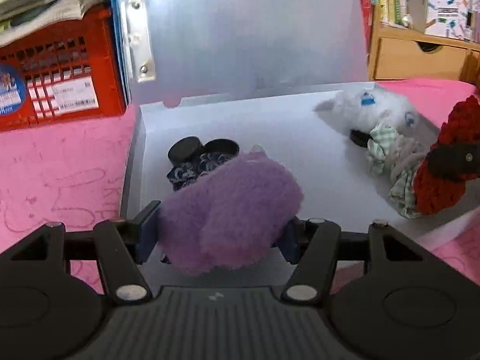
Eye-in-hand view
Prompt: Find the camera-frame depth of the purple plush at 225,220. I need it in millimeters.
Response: 117 mm.

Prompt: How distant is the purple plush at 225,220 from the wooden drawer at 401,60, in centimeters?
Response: It comes to 42.7 cm.

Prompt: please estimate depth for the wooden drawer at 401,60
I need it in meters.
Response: I'd say 0.384 m.

